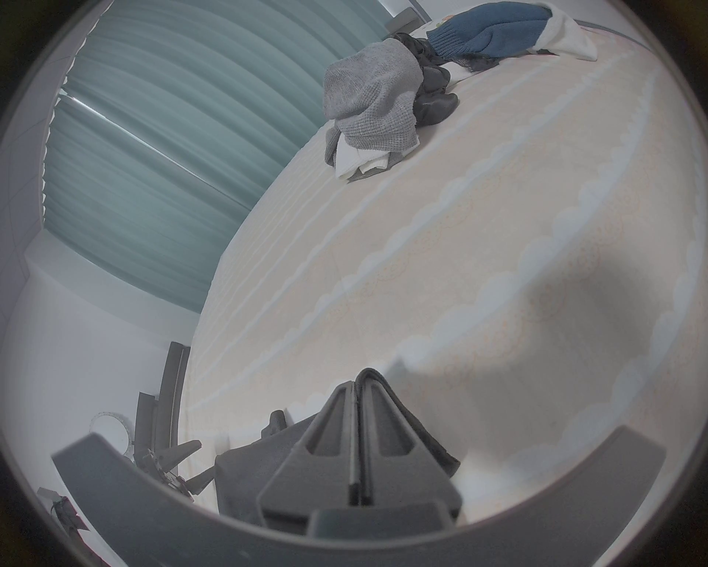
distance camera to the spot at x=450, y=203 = 12 centimeters
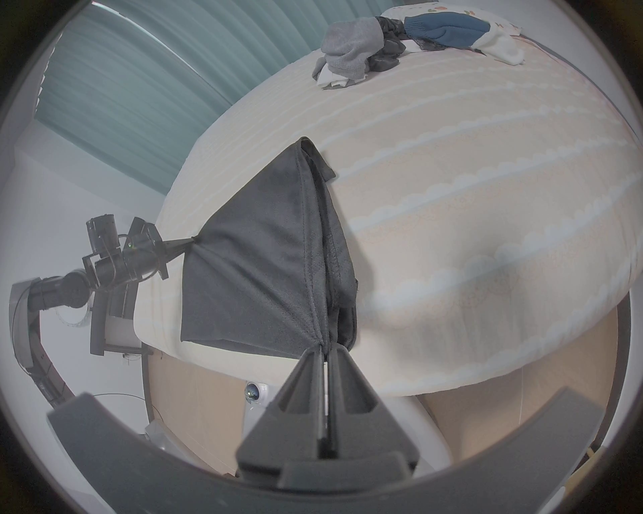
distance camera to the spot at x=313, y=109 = 29 centimeters
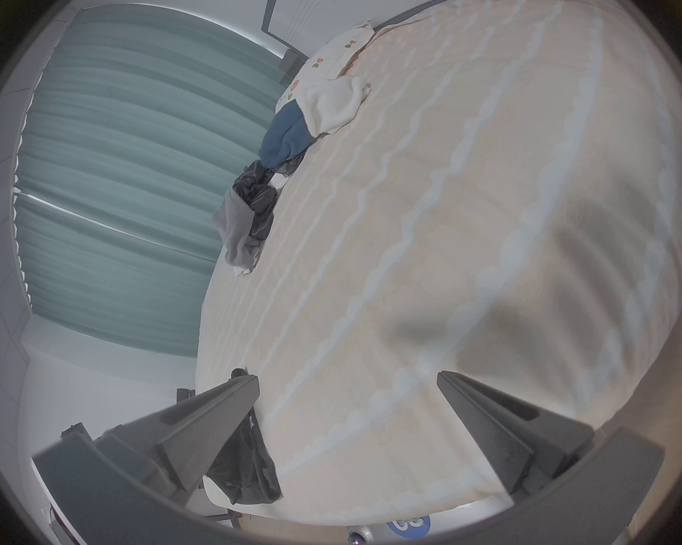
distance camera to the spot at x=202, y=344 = 97 centimeters
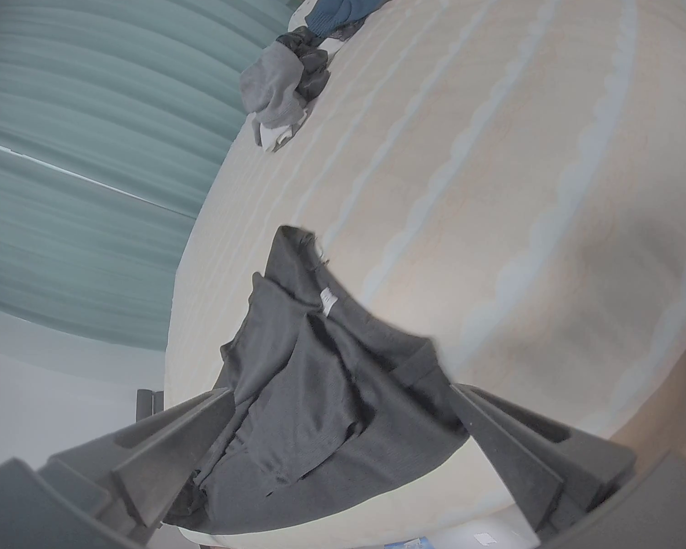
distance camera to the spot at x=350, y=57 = 32 centimeters
